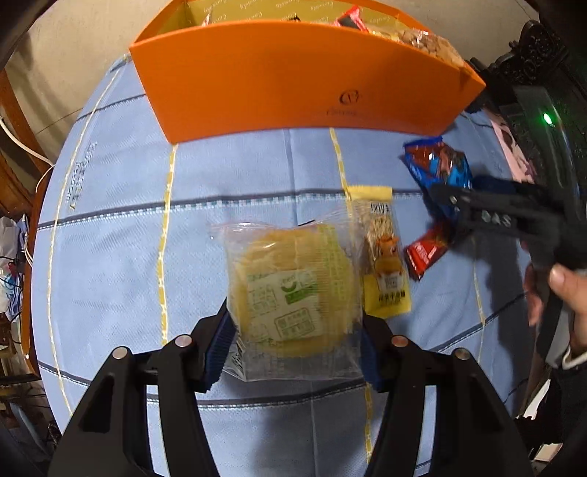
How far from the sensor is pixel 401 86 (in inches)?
5.96

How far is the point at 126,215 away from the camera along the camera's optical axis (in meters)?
0.16

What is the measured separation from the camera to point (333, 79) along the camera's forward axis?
0.14 m

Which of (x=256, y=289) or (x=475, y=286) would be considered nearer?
(x=256, y=289)

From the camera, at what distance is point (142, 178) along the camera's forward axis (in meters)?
0.17

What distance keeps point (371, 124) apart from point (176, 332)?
269 millimetres

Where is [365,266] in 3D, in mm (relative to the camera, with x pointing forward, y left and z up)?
(174, -59, -20)

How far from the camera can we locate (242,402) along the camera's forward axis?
13.7 cm

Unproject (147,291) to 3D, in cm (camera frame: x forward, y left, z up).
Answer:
(14.8, 11.3, -3.9)

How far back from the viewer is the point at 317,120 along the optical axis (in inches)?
7.75

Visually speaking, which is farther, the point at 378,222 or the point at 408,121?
the point at 408,121

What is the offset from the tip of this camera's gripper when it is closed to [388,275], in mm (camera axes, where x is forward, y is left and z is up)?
(40, -80, 8)

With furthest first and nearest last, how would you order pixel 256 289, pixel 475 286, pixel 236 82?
pixel 475 286
pixel 236 82
pixel 256 289

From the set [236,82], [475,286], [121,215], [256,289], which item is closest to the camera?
[256,289]

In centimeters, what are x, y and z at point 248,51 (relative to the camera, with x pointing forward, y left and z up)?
(10.8, 2.8, 12.6)

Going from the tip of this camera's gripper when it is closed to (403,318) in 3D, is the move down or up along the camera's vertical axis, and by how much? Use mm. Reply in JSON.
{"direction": "down", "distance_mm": 32}

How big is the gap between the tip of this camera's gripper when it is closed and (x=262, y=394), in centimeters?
8.4

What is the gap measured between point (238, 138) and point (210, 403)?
23.1 cm

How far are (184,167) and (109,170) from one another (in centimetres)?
9.1

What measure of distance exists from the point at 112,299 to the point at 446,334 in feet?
1.01

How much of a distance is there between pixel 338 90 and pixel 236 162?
0.11 metres

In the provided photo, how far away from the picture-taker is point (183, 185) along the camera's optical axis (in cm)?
17.4

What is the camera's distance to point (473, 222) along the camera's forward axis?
0.13m

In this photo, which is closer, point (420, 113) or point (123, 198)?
point (123, 198)

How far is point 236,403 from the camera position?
136 mm

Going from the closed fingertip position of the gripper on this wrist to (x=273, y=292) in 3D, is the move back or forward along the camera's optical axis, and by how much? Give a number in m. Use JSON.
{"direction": "back", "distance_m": 0.040}

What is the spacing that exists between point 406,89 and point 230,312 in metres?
0.23
